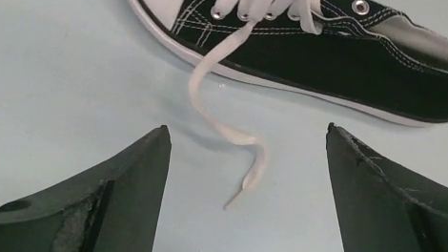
Fingertips to the shoe near (241, 12): how far? Use a full sentence.
Distance from the claw tips to the shoe near (241, 12) is estimated at 4.3 in.

